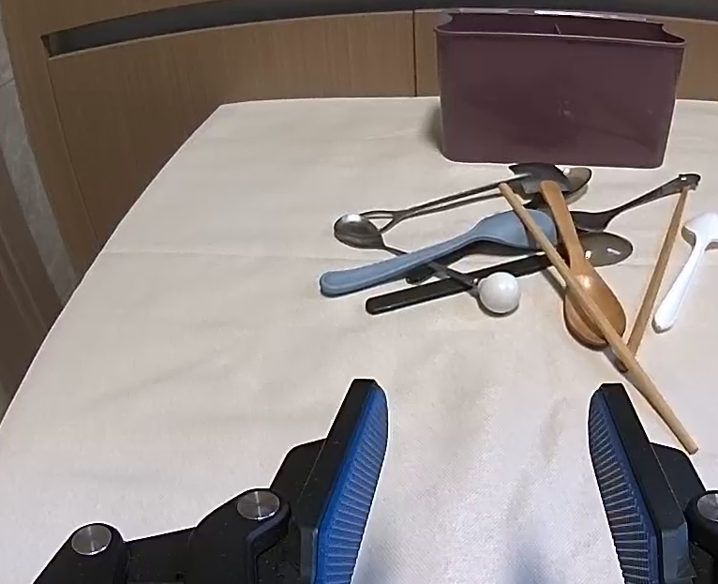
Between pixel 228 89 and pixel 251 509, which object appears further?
pixel 228 89

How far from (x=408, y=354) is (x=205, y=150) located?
12.11 inches

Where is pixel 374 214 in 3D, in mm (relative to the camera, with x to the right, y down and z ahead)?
(10, -50, 374)

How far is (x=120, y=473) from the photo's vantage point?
0.237 meters

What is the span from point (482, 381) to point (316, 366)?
0.079 metres

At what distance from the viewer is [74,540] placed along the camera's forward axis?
7.6 centimetres

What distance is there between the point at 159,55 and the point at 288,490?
1.907 feet

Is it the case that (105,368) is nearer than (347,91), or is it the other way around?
(105,368)

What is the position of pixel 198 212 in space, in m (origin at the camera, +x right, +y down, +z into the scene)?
(-0.118, -0.055, 0.407)

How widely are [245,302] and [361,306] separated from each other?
67 millimetres

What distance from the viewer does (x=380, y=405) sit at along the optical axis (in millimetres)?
116

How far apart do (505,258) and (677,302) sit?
0.334ft

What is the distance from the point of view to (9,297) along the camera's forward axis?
0.626 m

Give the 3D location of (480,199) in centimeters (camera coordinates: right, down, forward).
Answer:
(8.2, -6.3, 38.1)

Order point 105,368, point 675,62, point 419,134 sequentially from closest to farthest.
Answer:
point 105,368
point 675,62
point 419,134

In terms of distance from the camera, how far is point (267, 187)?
1.390ft

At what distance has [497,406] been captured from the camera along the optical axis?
0.799 ft

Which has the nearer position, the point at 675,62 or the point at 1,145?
the point at 675,62

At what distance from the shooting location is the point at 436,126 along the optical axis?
48.9cm

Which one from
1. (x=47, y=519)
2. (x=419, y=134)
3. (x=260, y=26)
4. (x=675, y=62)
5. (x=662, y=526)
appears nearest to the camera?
(x=662, y=526)

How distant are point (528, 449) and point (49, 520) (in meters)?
0.214

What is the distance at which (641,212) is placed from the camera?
0.347 m

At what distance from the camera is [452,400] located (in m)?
0.249
